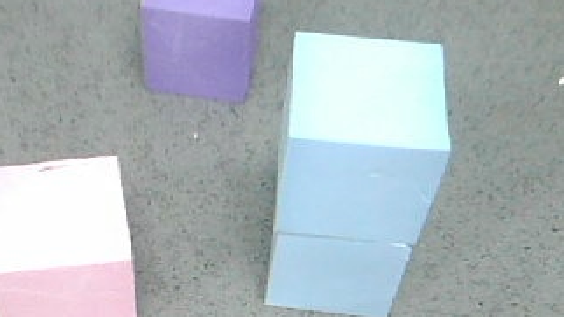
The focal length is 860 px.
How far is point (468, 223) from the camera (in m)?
0.45
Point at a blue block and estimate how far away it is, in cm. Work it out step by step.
Position in the image: (324, 275)
Edge pixels: (271, 268), (398, 281)
Apparent size = sqrt((398 - 271)^2 + (281 - 268)^2) = 128 px
Real size: about 5.8 cm
Depth = focal length * real size / apparent size = 860 * 5.8 / 128 = 39.0 cm
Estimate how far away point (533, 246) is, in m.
0.45
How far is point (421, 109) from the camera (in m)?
0.33
